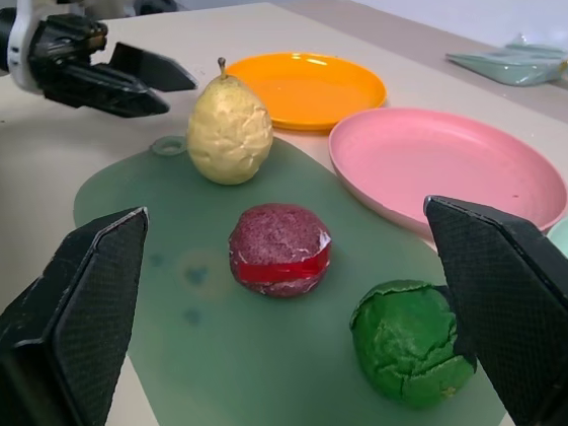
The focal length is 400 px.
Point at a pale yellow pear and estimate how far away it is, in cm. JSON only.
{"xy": [229, 138], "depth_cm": 29.9}
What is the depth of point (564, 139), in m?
0.422
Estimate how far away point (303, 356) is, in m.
0.221
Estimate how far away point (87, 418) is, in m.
0.065
